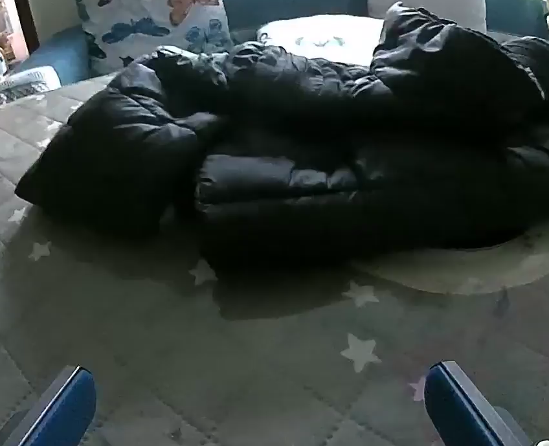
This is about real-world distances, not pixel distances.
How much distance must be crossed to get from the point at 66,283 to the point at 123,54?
1.507 meters

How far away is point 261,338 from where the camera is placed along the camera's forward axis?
0.246 meters

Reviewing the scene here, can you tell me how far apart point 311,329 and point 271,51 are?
0.244m

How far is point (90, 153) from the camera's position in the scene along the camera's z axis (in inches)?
12.13

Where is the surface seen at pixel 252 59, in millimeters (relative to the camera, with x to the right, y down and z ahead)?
(-19, -145, 331)

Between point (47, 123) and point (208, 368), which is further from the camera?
point (47, 123)

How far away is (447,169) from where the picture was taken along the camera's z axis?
0.289 meters

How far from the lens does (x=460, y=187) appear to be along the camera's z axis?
0.284 meters

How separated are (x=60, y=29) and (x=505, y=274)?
207.7 cm

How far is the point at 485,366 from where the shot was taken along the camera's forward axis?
0.720ft

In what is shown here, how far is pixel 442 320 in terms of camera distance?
0.248 metres

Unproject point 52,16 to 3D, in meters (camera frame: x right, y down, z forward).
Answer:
(-1.075, -1.047, 1.556)

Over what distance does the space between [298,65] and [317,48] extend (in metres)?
1.045

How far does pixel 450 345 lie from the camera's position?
23.4 centimetres

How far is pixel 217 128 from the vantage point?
0.316 meters

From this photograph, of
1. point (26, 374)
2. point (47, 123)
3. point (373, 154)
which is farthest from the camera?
point (47, 123)

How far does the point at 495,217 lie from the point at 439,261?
0.063 m

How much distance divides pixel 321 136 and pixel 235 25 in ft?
5.050

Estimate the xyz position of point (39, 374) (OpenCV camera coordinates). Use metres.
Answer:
(-0.161, 0.102, 0.225)

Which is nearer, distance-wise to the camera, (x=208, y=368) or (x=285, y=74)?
(x=208, y=368)

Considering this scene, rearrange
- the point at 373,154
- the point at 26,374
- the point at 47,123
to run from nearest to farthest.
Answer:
the point at 26,374, the point at 373,154, the point at 47,123

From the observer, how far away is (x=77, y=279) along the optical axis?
0.944 feet

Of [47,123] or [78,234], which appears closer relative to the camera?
[78,234]
